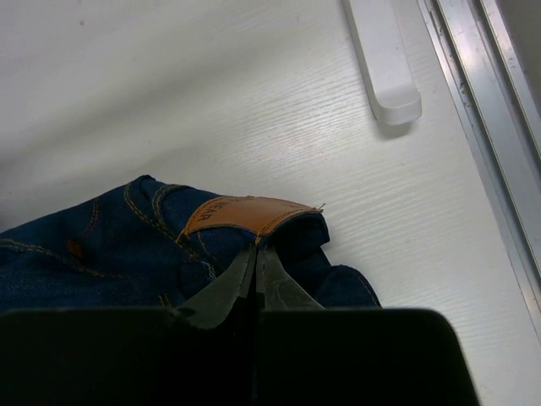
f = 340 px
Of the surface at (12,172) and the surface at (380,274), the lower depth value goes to the surface at (380,274).
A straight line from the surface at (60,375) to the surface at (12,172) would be 13.5 in long.
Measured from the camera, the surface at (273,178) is 10.4 in away.
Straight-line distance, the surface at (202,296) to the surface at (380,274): 7.8 in.
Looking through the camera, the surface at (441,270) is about 9.8 in away.
